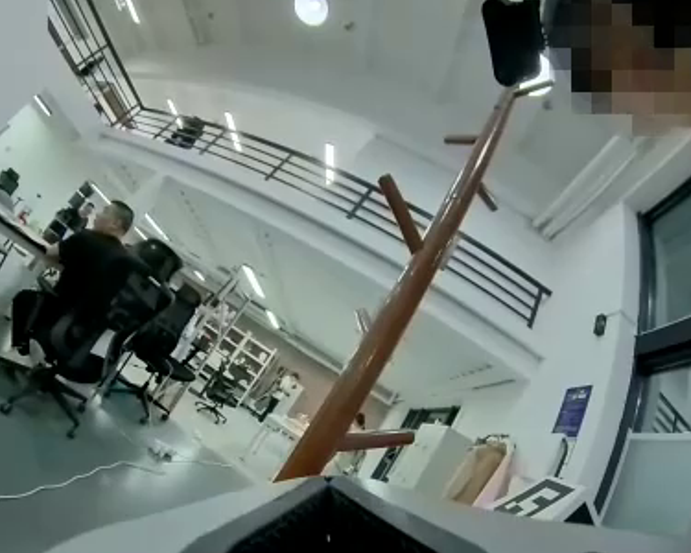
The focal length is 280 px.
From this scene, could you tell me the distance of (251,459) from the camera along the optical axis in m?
3.091

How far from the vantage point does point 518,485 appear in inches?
54.60

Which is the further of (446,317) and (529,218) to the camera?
(529,218)

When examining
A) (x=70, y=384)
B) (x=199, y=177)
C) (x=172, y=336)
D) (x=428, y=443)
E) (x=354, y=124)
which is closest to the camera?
(x=70, y=384)

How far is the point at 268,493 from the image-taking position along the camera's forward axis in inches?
2.73

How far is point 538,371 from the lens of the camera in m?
2.604

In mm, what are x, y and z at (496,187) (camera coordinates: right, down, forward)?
(2287, -1434, 4084)

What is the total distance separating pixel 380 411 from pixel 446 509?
539.8 cm

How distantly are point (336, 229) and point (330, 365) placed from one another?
268.3 cm

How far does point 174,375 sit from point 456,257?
10.975ft

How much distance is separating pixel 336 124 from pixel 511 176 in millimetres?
2766

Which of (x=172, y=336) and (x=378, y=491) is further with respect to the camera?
(x=172, y=336)

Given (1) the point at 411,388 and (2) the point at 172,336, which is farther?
(1) the point at 411,388

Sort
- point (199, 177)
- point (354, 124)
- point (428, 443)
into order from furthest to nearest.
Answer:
point (354, 124) > point (199, 177) > point (428, 443)

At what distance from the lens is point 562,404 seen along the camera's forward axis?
198.2 cm

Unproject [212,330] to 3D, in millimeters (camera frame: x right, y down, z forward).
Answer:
(-1726, 658, 3333)

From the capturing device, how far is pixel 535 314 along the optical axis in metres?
3.131

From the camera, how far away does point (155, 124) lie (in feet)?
14.487

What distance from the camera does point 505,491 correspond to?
143.5 centimetres

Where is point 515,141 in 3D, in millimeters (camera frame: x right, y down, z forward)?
(2296, -1941, 3520)

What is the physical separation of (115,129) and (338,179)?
4147 millimetres

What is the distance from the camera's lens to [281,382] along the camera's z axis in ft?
15.163

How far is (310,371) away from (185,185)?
367.6 centimetres
